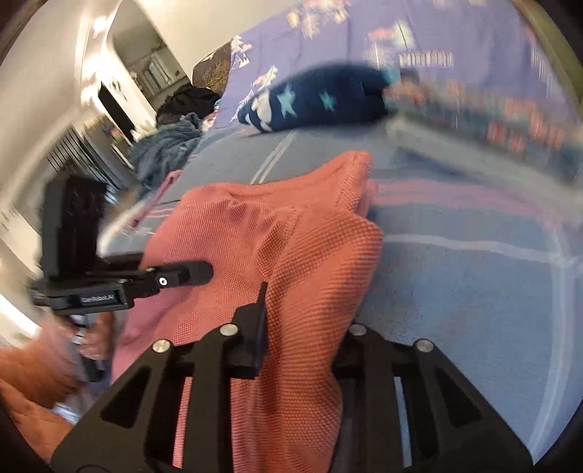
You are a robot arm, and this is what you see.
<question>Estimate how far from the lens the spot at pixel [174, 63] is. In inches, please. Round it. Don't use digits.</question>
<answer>one hundred six inches</answer>
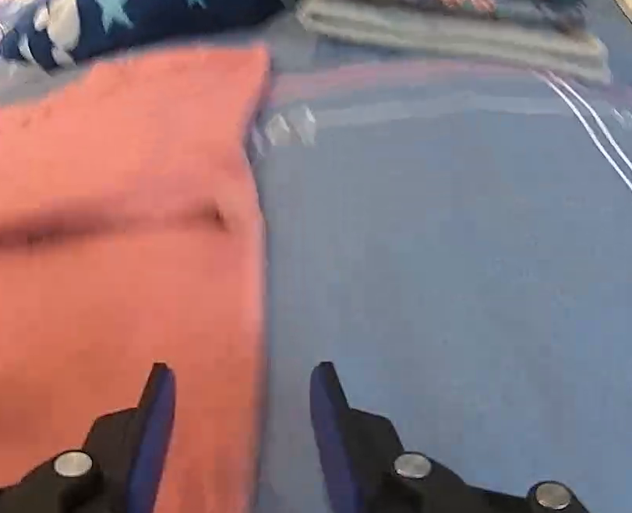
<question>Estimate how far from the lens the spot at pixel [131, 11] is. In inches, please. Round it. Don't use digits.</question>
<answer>fourteen inches</answer>
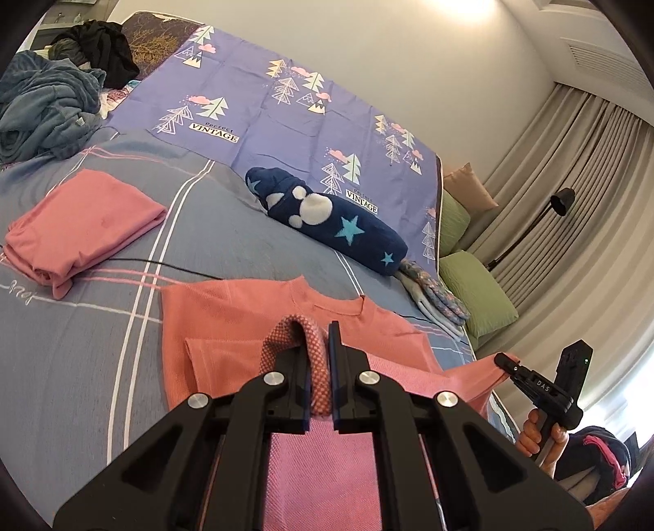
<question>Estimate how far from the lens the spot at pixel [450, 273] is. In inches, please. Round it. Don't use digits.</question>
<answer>fifty inches</answer>
